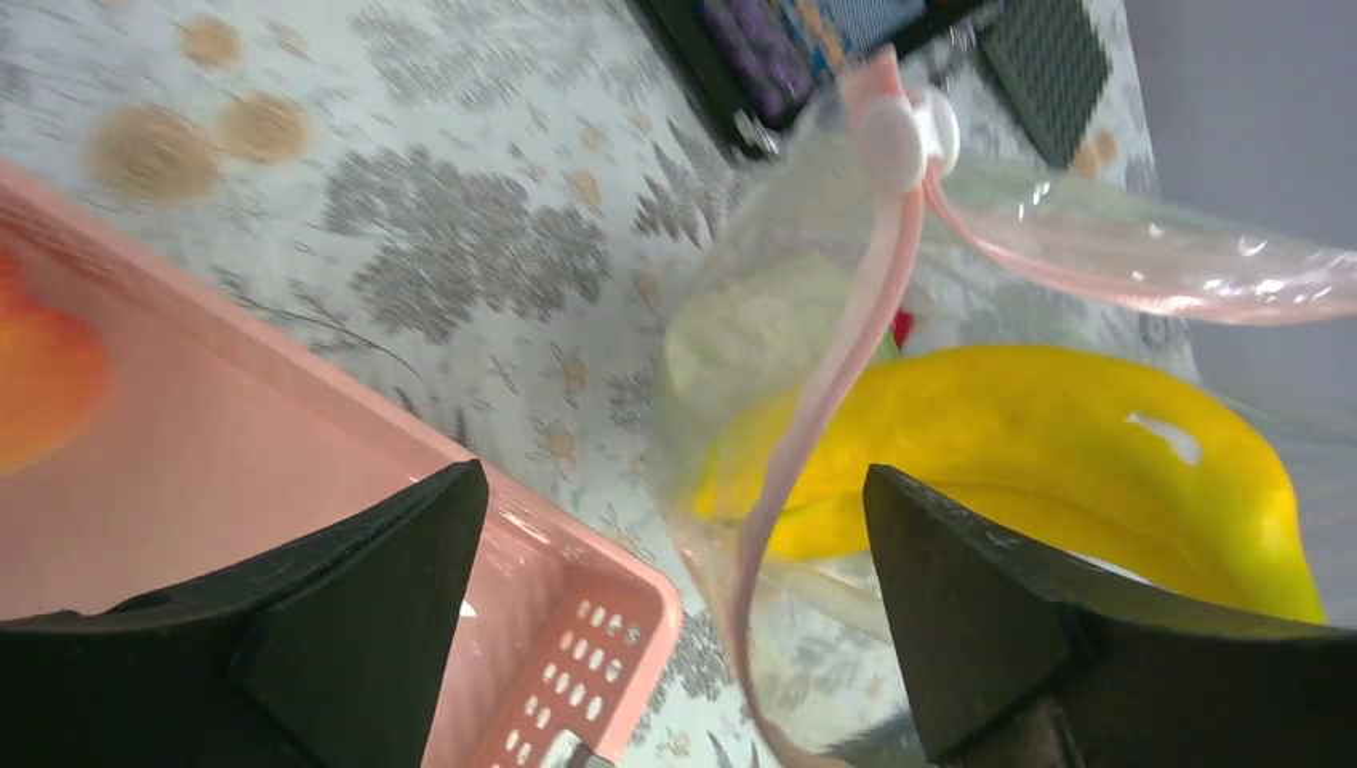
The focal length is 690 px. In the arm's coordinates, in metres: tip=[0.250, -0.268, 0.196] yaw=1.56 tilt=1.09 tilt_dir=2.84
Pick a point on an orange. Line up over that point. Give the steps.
Orange: at (40, 376)
Spot straight below the gripper: (534, 482)
Error right in the picture ≈ -0.140 m
Error up in the picture ≈ 0.029 m
Picture right, in the arm's axes = (cos(yaw), sin(yaw)) = (cos(1.56), sin(1.56)) = (0.011, 1.000)
Picture up, in the arm's axes = (-sin(yaw), cos(yaw)) = (-1.000, 0.011)
Move = error right * picture right + error up * picture up = -0.140 * (0.011, 1.000) + 0.029 * (-1.000, 0.011) = (-0.031, -0.140) m
New position = tip + move = (0.250, -0.268) + (-0.031, -0.140) = (0.219, -0.408) m
Distance to move = sqrt((-0.031)^2 + (-0.140)^2) = 0.143 m
Lined up before moving (within 0.02 m)? 0.143 >= 0.02, so no
